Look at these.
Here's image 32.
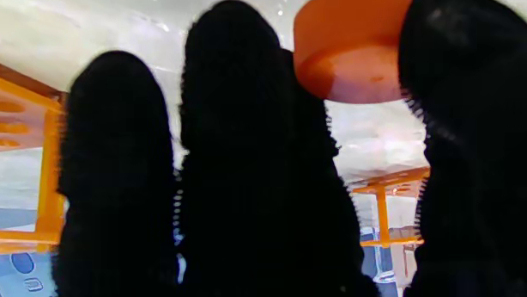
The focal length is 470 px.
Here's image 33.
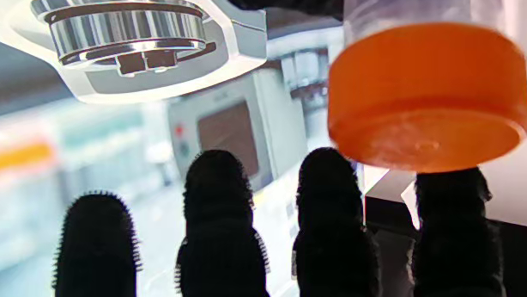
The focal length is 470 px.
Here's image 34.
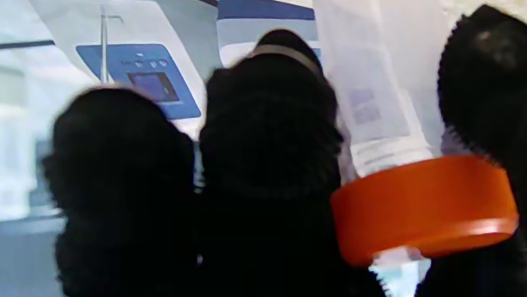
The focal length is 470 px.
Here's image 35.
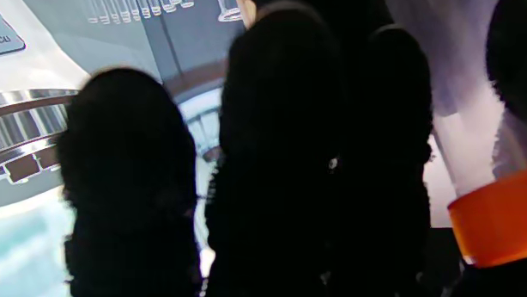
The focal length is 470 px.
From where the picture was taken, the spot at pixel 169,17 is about one hundred sixteen centimetres away.
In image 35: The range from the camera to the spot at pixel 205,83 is one hundred twenty-three centimetres.
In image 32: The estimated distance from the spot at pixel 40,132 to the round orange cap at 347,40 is sixteen centimetres.
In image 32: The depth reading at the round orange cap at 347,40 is nine centimetres.
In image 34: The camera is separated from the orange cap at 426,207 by eight centimetres.
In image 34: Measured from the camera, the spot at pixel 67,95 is fifty-six centimetres away.
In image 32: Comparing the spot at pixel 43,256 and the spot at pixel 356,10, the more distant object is the spot at pixel 43,256.
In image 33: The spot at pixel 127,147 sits seventy-four centimetres from the camera.
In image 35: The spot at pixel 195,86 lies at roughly one hundred twenty-one centimetres from the camera.
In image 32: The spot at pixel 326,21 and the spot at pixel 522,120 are five centimetres apart.
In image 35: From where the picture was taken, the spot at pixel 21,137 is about seventy-three centimetres away.
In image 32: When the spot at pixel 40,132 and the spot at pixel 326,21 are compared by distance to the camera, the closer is the spot at pixel 326,21.
